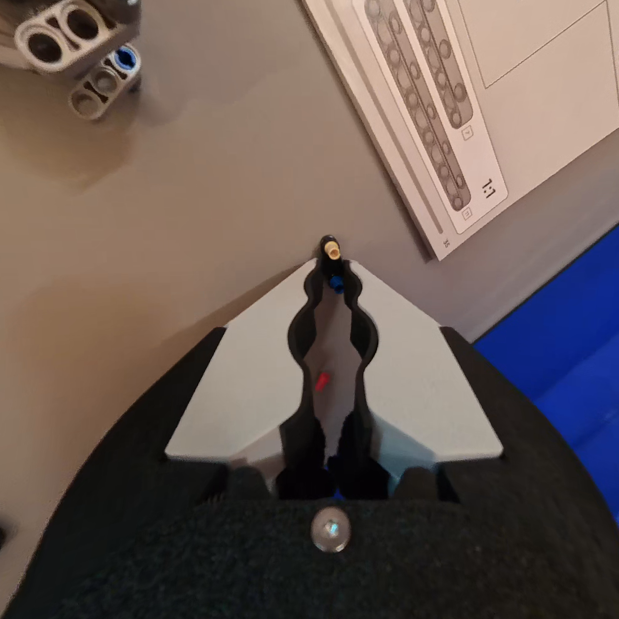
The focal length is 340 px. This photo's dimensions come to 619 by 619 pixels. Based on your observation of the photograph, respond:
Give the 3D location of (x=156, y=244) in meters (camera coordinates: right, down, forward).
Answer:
(-0.059, -0.026, 0.136)

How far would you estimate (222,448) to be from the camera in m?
0.067

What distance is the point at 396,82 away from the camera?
4.85 inches

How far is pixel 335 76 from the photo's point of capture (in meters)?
0.121

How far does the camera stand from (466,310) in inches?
7.16

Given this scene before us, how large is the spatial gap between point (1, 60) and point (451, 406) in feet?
0.373

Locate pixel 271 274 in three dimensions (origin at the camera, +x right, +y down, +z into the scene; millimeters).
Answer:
(-16, -16, 151)

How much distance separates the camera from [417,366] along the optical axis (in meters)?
0.081

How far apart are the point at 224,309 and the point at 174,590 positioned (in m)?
0.115

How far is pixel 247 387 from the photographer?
80 millimetres

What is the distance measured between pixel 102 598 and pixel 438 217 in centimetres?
15.6

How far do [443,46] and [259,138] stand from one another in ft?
0.257

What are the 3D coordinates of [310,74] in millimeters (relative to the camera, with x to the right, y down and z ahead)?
(1, -86, 120)

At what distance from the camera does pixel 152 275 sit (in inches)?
5.57

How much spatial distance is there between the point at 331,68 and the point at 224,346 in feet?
0.351

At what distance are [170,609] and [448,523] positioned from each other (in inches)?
1.53

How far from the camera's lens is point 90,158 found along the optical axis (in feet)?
0.393

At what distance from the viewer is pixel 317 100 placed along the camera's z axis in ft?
0.405
